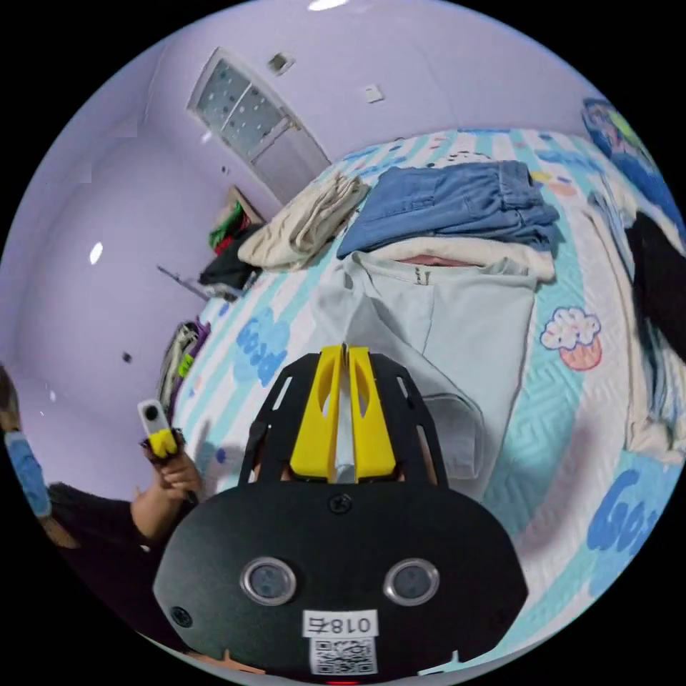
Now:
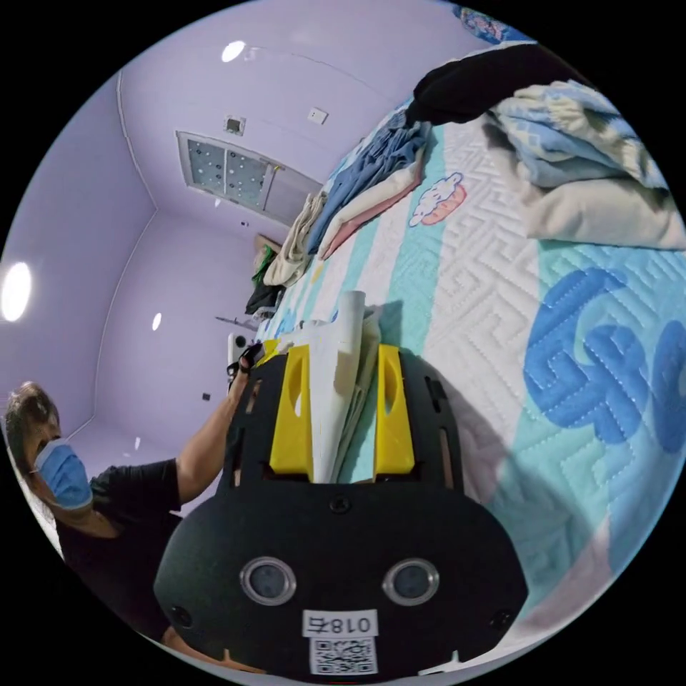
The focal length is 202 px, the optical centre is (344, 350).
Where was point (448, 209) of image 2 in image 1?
[586, 362]
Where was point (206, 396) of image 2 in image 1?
[126, 357]
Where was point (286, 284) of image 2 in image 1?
[267, 269]
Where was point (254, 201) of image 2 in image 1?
[247, 149]
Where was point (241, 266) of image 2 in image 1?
[202, 216]
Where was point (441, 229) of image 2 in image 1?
[578, 382]
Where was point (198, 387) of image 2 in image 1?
[121, 345]
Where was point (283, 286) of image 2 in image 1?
[261, 269]
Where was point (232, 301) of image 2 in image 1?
[180, 253]
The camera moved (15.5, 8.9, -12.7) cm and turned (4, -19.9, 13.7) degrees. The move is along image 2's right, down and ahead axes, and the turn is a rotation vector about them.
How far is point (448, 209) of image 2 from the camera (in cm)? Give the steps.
Match in image 1: (586, 362)
Lens distortion: too large to triangulate
Estimated depth ≈ 15.0 cm
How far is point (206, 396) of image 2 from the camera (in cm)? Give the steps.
Match in image 1: (126, 357)
Lens distortion: too large to triangulate
Estimated depth ≈ 242.6 cm
